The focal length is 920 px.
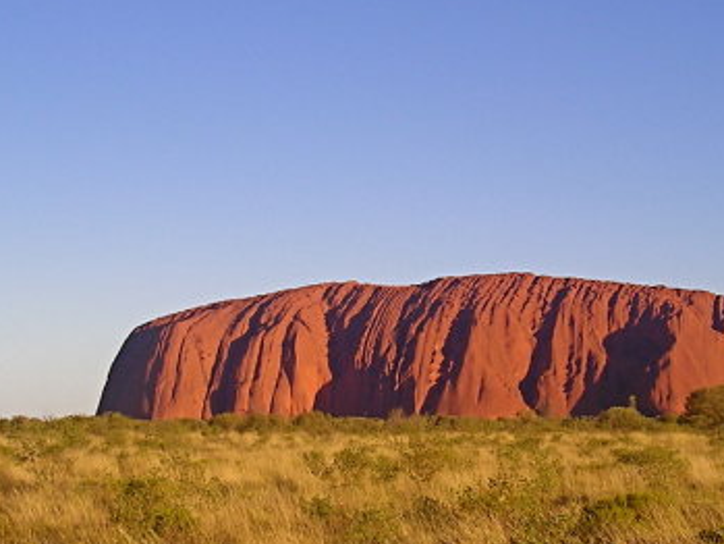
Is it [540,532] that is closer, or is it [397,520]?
[540,532]

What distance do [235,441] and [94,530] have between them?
67.2 ft

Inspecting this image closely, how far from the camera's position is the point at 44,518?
920cm

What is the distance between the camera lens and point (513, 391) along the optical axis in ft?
232

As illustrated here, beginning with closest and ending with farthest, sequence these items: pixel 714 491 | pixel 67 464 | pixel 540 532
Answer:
pixel 540 532 < pixel 714 491 < pixel 67 464

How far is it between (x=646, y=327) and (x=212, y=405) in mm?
36947

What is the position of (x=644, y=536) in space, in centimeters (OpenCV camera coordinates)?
(212, 199, 665)

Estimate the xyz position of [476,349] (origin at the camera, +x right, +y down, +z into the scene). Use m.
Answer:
(9.14, 6.26, 72.80)

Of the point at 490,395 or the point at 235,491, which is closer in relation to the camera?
the point at 235,491

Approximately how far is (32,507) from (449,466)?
7.18 metres

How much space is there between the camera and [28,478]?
14.4 metres

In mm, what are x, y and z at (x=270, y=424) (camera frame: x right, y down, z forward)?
(-4085, 6911, 41474)

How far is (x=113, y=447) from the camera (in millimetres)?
24052

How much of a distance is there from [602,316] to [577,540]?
72094 millimetres

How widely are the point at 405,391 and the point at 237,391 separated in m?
14.5

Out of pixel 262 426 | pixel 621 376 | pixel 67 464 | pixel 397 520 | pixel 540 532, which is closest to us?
pixel 540 532

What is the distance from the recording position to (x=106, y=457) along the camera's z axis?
19.5 meters

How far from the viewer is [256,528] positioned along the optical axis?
8.25m

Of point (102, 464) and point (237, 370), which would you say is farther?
point (237, 370)

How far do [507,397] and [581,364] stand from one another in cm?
697

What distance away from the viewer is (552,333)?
7508 centimetres

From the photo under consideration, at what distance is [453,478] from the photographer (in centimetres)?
1317

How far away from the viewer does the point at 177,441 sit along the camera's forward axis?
2798cm
